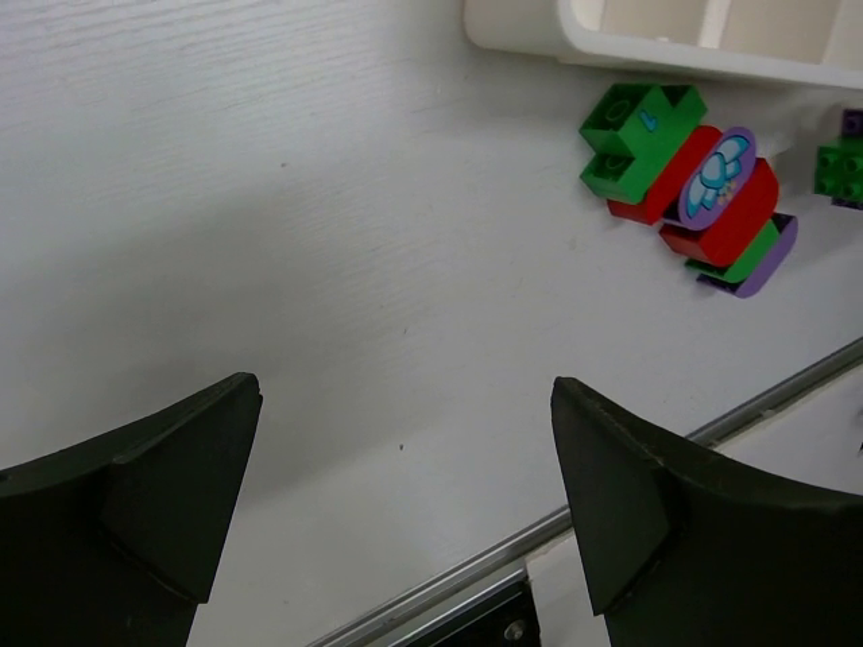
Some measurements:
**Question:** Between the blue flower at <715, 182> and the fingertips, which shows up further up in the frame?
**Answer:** The blue flower at <715, 182>

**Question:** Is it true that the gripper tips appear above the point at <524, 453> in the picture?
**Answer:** Yes

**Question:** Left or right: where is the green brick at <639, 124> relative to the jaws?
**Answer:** right

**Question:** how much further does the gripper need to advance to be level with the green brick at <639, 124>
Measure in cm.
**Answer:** 16.9

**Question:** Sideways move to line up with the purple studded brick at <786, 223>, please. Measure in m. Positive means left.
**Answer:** -0.243

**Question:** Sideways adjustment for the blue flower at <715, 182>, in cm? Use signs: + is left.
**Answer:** -17.3

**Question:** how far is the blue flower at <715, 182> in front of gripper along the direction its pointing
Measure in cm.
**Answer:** 17.6

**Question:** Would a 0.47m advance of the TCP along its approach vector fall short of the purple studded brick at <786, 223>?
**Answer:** No

